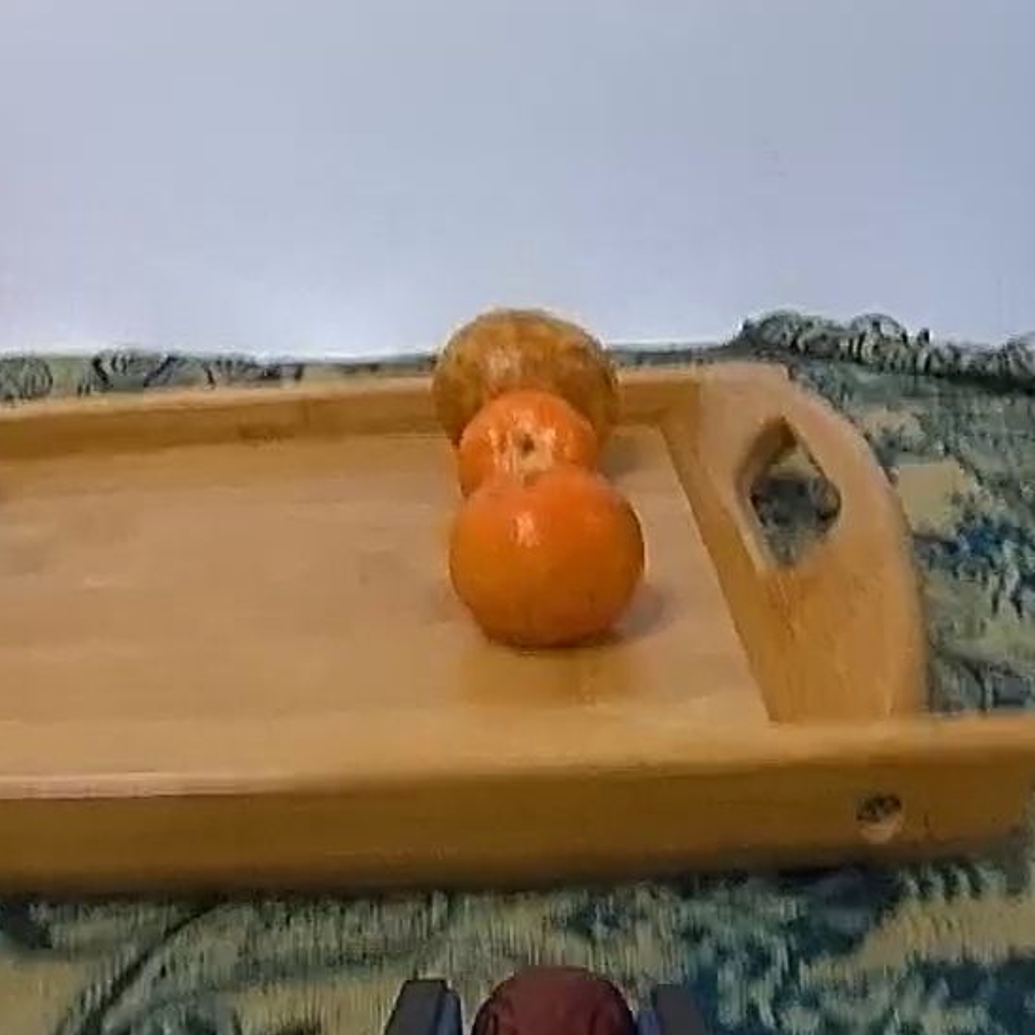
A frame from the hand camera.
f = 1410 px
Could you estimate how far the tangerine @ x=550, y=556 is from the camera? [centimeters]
Roughly 29.0cm.
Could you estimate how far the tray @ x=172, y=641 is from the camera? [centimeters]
Roughly 31.4cm.
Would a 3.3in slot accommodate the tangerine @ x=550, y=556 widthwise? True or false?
True
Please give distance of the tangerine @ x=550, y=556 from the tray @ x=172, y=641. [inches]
roughly 3.6in
